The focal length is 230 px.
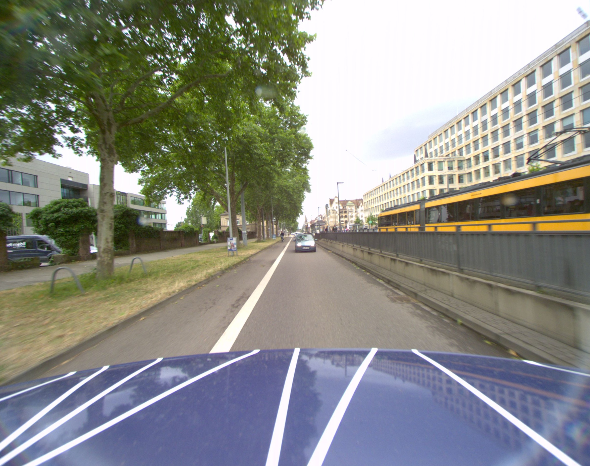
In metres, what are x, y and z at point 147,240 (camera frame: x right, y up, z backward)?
(-14.92, -0.80, -23.30)

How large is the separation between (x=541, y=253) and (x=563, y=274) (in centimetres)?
33

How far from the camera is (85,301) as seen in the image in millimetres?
5908

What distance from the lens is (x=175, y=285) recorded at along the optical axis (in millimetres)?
7355

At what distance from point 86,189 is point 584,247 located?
7798 centimetres

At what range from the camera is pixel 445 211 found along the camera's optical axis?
20.0m

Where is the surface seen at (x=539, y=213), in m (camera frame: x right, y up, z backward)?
(10.96, 0.89, -10.13)

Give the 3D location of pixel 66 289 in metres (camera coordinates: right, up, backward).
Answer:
(-7.16, -1.78, -7.24)

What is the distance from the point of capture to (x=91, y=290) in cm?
666

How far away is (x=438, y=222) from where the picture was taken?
1769cm

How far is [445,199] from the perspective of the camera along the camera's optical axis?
54.8 ft

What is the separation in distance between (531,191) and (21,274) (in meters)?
25.3

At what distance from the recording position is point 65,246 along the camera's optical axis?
1555cm

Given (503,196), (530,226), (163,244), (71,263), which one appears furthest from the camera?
(163,244)

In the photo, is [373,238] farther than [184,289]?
Yes

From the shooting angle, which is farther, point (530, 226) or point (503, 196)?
point (503, 196)

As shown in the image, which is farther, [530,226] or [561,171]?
[530,226]

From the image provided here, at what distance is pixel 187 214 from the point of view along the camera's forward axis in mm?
69789

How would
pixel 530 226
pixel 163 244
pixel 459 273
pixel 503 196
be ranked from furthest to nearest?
1. pixel 163 244
2. pixel 503 196
3. pixel 530 226
4. pixel 459 273

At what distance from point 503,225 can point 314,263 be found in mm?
10240

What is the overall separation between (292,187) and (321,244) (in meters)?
13.3

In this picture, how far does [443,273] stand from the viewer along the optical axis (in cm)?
512

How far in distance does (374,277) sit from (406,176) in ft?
248
